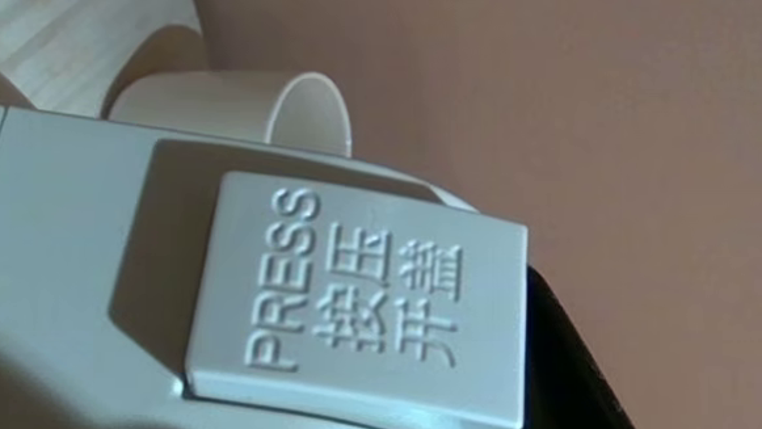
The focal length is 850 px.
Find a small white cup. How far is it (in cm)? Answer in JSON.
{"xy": [248, 106], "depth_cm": 35.9}
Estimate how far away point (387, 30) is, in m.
0.41
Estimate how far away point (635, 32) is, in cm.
35.8
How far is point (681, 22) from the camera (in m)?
0.35
